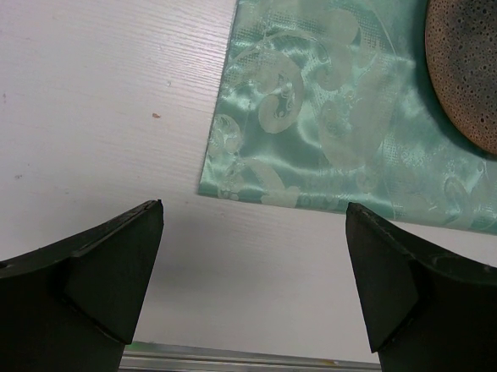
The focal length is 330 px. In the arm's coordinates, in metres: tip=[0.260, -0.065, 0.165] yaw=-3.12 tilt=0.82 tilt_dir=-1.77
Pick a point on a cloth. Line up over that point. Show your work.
Cloth: at (330, 117)
Spot straight below the gripper: (220, 176)
Gap right in the image: about 0.101 m
Gap up in the image: about 0.053 m
Image right, in the arm's axes = (cos(yaw), sin(yaw)) = (cos(-3.12), sin(-3.12)) = (-1.000, -0.022)
Image up, in the arm's axes = (-sin(yaw), cos(yaw)) = (0.022, -1.000)
Move = gap right * image right + gap up * image up = 0.101 * (-1.000, -0.022) + 0.053 * (0.022, -1.000) = (-0.100, -0.055) m
New position = tip + move = (0.260, -0.065) + (-0.100, -0.055) = (0.160, -0.120) m
Length of the move = sqrt((-0.100)^2 + (-0.055)^2) = 0.114 m
Lined up to begin with (within 0.02 m)? 0.114 >= 0.02, so no
